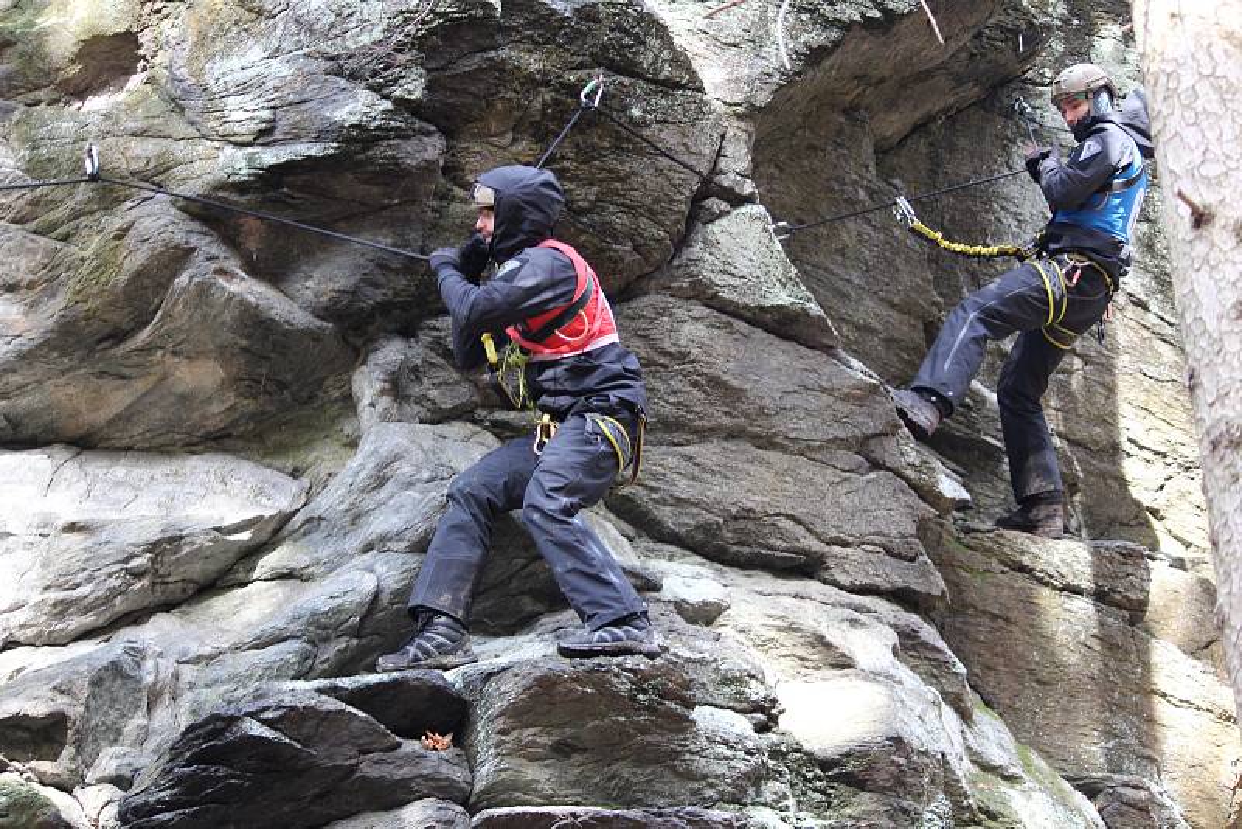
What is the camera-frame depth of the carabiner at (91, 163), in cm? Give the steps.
Edges: (92, 143), (92, 180)
Actual size parallel to the image plane ≈ 18.4 cm
Apparent size = 180 - 143 = 37 px
Focal length ≈ 1590 px
Distance = focal length * actual size / apparent size = 1590 * 18.4 / 37 = 790.7 cm
